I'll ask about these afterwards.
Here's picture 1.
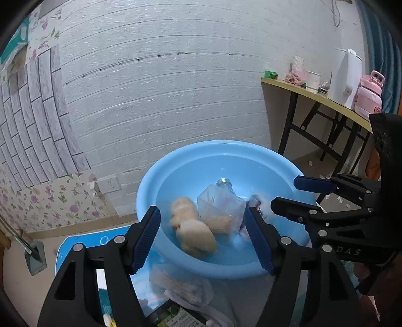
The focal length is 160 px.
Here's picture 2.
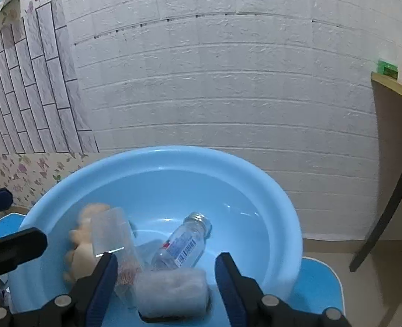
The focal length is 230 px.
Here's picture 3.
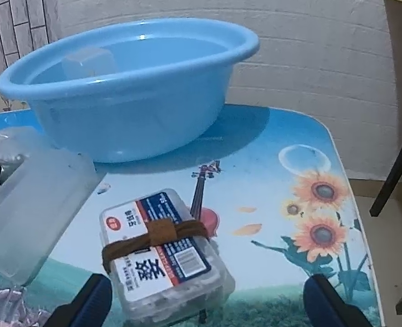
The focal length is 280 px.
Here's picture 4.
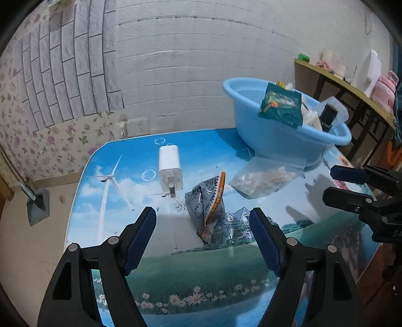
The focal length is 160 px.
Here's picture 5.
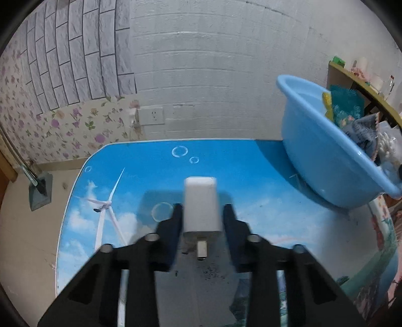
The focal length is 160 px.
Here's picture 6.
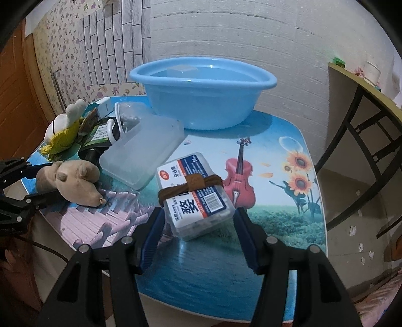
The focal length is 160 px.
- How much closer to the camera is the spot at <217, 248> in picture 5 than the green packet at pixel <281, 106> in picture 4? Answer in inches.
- 1.1 inches
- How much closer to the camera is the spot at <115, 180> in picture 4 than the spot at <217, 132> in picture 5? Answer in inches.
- 21.6 inches
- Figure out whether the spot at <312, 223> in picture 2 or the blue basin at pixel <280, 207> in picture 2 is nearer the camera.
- the blue basin at pixel <280, 207> in picture 2
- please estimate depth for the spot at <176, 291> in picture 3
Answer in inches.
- 4.5 inches
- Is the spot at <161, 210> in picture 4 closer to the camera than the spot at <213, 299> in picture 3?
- no
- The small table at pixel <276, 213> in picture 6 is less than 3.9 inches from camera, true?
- no
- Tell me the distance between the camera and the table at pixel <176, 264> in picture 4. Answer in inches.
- 5.0 inches
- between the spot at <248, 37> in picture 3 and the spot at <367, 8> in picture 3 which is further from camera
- the spot at <367, 8> in picture 3
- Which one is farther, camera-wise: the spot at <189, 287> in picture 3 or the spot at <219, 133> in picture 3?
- the spot at <219, 133> in picture 3
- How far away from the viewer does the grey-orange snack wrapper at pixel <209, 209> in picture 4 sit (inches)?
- 5.5 inches
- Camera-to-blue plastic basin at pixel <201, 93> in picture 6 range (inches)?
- 6.5 inches
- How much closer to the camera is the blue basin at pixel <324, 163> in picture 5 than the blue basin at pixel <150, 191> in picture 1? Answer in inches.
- 3.9 inches
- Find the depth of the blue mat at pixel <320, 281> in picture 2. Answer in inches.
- 8.0 inches
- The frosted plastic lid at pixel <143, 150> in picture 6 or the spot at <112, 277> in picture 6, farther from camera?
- the frosted plastic lid at pixel <143, 150> in picture 6
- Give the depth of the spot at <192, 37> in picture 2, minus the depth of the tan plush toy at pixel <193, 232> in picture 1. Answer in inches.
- 12.9 inches
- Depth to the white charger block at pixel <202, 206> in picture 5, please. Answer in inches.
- 4.0 inches
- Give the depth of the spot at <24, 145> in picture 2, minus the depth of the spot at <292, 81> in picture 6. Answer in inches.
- 9.7 inches
